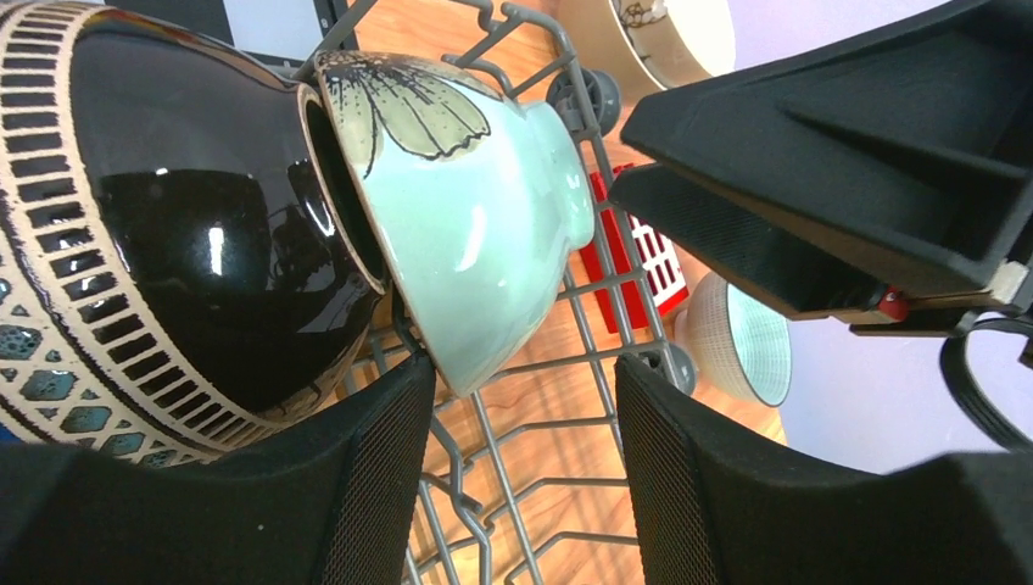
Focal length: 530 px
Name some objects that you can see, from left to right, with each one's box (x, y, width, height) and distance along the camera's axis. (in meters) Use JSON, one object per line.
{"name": "light green cup", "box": [317, 51, 277, 345], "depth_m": 0.129}
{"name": "beige bowl", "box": [557, 0, 179, 106], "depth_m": 0.314}
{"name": "mint green bowl", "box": [675, 272, 117, 135], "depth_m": 0.423}

